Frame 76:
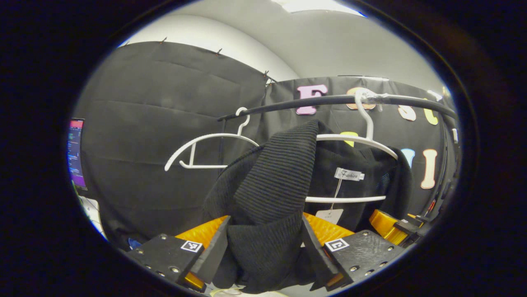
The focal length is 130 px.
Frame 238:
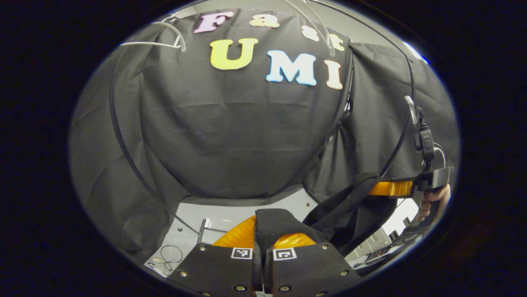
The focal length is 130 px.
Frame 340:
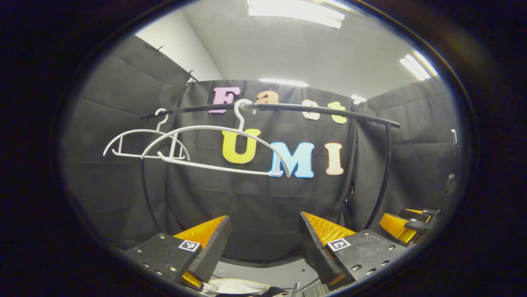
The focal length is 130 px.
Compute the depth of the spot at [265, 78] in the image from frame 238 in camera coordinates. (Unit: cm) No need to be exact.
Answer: I'd say 72 centimeters.
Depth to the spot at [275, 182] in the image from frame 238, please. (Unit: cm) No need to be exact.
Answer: The spot at [275, 182] in the image from frame 238 sits about 99 centimeters away.
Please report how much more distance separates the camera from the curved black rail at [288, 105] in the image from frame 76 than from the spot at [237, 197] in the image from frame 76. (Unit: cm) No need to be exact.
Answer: Roughly 13 centimeters farther from the camera.
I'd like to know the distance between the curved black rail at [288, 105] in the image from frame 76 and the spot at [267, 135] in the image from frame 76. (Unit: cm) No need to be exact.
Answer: roughly 85 centimeters
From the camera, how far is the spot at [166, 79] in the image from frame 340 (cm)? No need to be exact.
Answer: The depth is 80 centimeters.
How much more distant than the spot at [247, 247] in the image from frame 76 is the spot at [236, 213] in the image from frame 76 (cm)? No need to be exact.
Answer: Estimated 3 centimeters.
